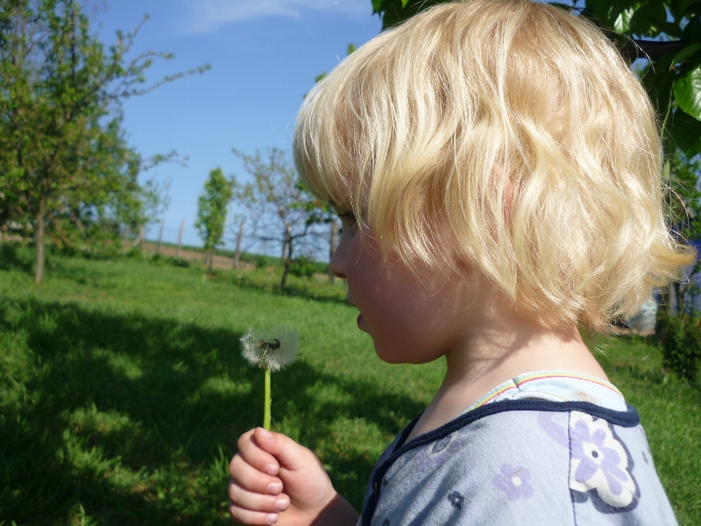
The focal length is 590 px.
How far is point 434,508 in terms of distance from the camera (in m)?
0.78

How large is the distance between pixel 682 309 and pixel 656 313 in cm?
217

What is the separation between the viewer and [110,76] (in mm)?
10430

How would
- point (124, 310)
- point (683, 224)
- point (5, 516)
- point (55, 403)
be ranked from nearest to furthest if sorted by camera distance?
point (683, 224)
point (5, 516)
point (55, 403)
point (124, 310)

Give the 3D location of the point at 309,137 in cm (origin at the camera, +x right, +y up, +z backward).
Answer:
(-8, 24, -114)

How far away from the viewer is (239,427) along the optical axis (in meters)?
3.45

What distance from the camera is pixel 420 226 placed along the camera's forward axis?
39.2 inches

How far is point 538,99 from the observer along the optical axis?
0.98 m

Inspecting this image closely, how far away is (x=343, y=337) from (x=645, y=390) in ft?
10.5

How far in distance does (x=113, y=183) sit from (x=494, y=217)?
34.9 ft

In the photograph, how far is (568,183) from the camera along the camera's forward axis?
0.95 meters

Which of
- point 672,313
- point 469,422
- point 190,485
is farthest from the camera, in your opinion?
point 672,313

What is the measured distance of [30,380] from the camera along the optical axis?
366cm

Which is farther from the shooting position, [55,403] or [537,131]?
[55,403]

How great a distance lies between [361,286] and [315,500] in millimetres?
533

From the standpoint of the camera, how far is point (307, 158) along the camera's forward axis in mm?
1160

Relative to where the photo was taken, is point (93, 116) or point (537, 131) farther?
point (93, 116)

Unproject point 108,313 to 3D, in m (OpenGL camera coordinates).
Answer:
(-2.43, -0.51, -5.90)

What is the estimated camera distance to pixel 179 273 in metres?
14.2

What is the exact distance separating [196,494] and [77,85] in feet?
31.4

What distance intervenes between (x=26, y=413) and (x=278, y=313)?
548 centimetres

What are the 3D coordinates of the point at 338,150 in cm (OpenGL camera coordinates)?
(-2, 21, -110)

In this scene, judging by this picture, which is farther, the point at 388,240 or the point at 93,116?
the point at 93,116
